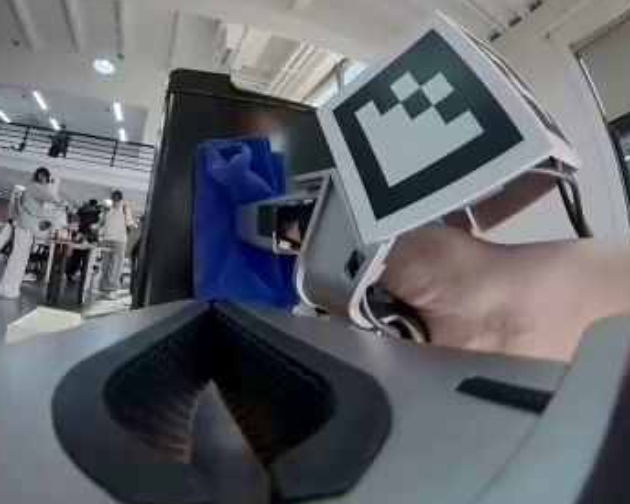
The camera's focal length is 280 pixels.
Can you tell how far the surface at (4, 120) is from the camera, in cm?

About 308.2 cm.

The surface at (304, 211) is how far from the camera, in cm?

Roughly 15.0 cm from the viewpoint.

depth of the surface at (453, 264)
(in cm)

About 12.1 cm from the camera.

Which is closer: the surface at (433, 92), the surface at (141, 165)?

The surface at (433, 92).

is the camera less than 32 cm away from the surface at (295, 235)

yes

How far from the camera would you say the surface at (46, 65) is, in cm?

It's about 306.2 cm away.

